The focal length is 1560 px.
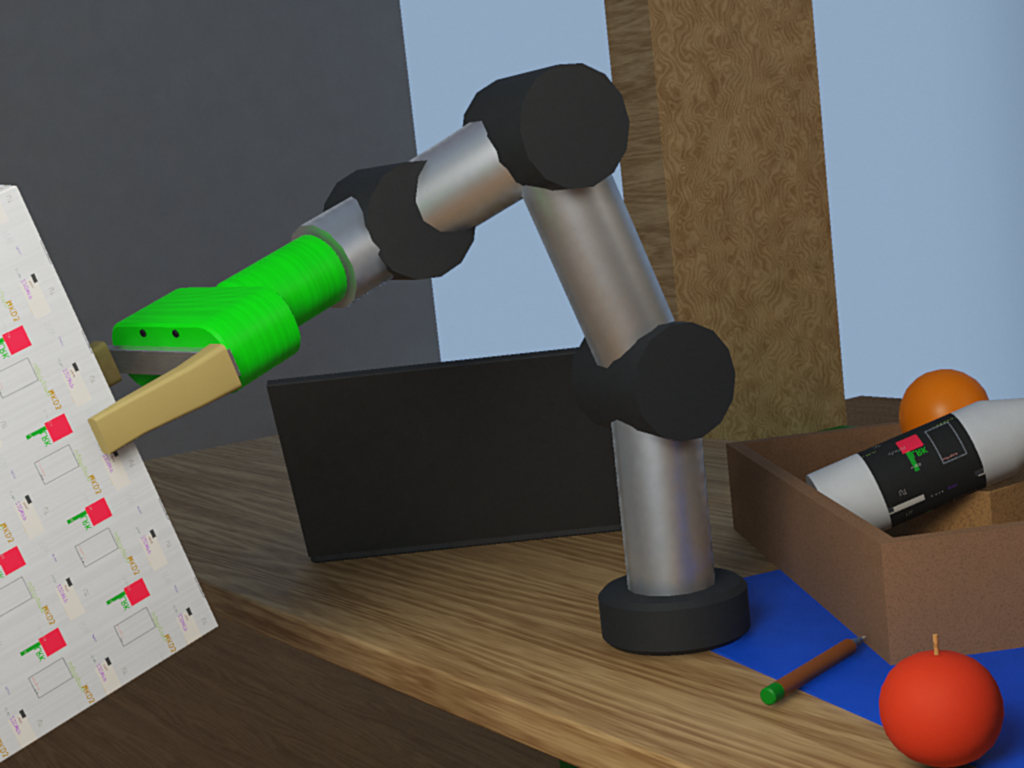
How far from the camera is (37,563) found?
819 mm

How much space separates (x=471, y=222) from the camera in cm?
100.1

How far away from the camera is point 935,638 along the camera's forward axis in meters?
0.78

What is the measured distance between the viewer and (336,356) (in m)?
6.00

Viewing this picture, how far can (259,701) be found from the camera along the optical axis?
3667 millimetres

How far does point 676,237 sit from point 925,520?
120.5 cm

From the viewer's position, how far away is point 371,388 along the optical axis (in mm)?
1273

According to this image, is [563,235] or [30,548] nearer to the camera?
[30,548]

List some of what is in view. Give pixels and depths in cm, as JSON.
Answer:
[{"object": "laptop", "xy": [444, 456], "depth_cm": 132.2}]

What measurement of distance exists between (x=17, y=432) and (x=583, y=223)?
1.194 ft

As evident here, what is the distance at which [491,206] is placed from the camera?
99.0 cm

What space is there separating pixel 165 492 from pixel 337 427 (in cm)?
61.5

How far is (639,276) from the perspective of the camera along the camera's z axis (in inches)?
38.93

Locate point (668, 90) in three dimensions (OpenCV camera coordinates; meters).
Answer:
(0.233, -0.437, 2.330)

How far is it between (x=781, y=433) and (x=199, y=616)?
1.72m

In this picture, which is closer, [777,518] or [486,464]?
[777,518]

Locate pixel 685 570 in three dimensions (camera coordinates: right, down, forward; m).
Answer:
(0.113, 0.121, 1.018)

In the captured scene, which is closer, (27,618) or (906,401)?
(27,618)
